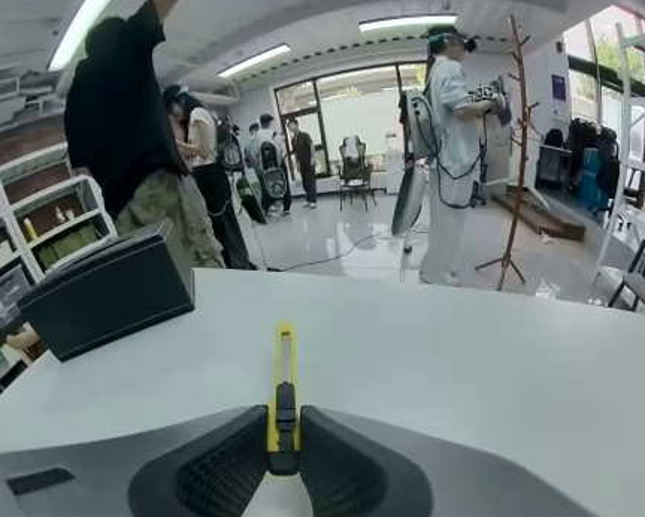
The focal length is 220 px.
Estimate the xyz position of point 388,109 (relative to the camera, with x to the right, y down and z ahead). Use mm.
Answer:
(1309, -2849, 4061)

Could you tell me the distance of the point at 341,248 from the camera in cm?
234.7

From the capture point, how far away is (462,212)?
4.263ft

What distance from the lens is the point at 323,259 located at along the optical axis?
85.54 inches

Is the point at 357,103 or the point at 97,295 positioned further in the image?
the point at 357,103

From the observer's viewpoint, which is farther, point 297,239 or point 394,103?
point 394,103

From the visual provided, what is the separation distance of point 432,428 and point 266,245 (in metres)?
2.741

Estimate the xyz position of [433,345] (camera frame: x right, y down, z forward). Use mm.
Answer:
(82, 60, 149)

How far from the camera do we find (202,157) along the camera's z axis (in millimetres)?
1263

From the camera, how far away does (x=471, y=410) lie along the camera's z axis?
4.02 inches

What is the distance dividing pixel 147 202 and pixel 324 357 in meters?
0.951

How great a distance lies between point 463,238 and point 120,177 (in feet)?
9.217

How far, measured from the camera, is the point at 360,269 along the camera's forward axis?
1.906 metres

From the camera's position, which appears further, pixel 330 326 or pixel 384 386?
pixel 330 326

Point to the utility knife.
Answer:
(282, 359)

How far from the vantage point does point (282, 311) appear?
0.201 m

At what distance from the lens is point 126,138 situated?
0.623 meters

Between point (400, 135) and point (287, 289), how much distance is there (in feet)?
16.050
